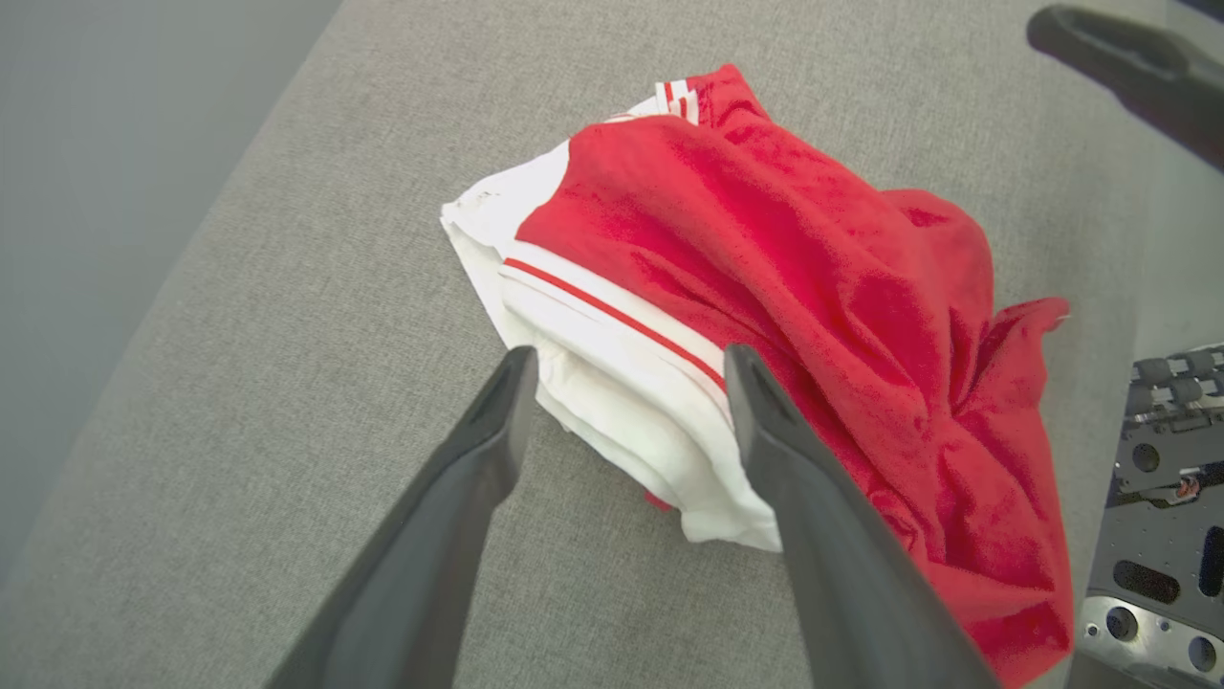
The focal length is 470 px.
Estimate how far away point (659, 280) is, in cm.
17.3
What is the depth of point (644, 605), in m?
0.183
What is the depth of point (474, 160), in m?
0.237
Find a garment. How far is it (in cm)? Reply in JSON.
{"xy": [812, 250], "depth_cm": 14.7}
